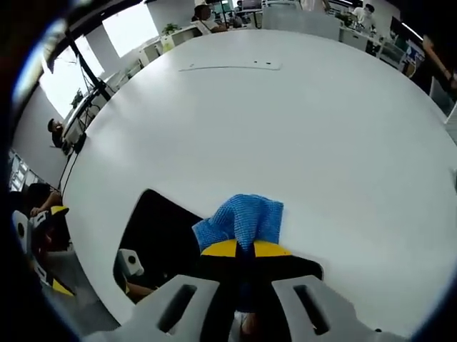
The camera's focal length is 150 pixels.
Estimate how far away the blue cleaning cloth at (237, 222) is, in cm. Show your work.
Physical span: about 3.7 cm
Opposite edges: (237, 194), (238, 243)
Span in the image = sqrt((238 - 237)^2 + (243 - 194)^2) = 49 px
Distance from the camera = focal length * physical span / span in the image = 150 * 3.7 / 49 = 11.3 cm
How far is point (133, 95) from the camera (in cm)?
36.4
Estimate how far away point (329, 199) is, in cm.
13.9
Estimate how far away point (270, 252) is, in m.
0.087
